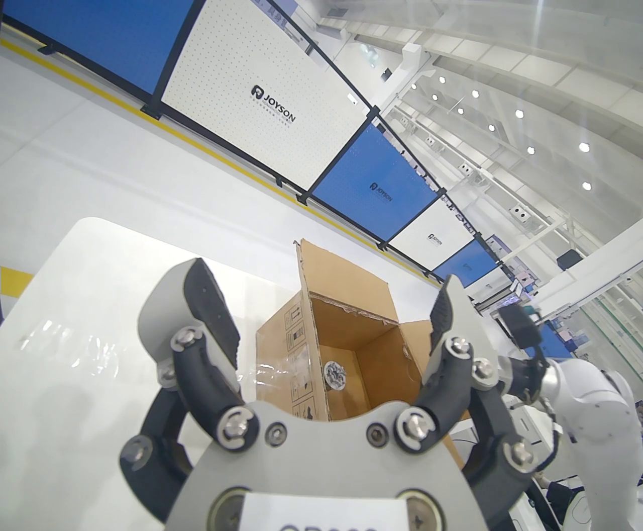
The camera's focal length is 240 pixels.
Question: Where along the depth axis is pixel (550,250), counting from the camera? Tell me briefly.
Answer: The distance from the camera to pixel (550,250) is 17 ft.

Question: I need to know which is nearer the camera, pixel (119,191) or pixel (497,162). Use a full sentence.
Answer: When pixel (119,191) and pixel (497,162) are compared by distance to the camera, the closer is pixel (119,191).

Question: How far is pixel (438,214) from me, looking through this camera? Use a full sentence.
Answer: Seen from the camera, pixel (438,214) lies at a depth of 11 ft.

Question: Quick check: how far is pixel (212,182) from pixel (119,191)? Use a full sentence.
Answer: The vector from pixel (212,182) to pixel (119,191) has a length of 2 ft.

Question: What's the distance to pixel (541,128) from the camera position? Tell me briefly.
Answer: The camera sees pixel (541,128) at a depth of 15 ft.

